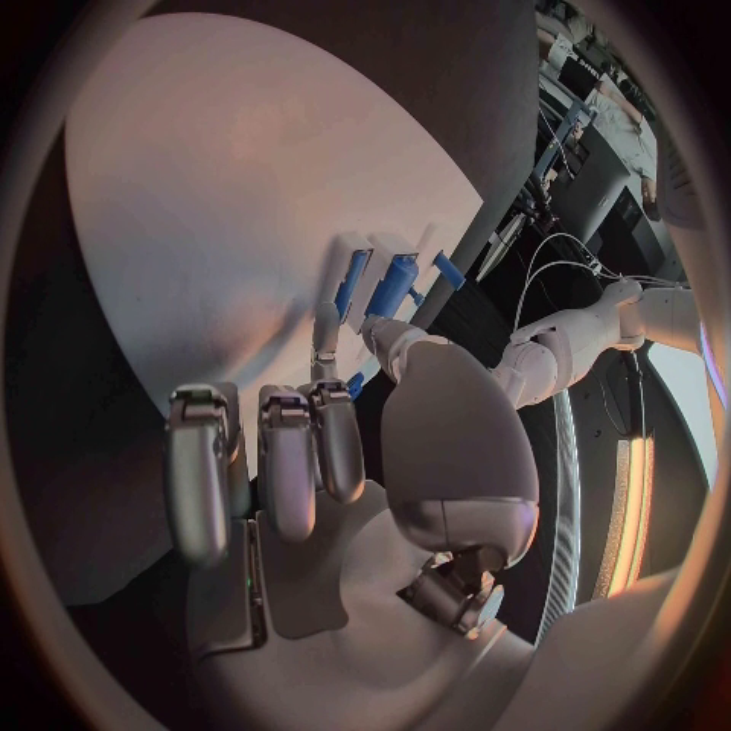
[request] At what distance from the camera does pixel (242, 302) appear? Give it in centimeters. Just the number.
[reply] 8.7
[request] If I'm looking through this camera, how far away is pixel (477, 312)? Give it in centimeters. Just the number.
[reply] 188.2
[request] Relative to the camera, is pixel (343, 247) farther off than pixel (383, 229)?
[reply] no
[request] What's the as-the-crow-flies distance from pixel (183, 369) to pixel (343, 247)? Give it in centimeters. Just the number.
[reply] 9.9
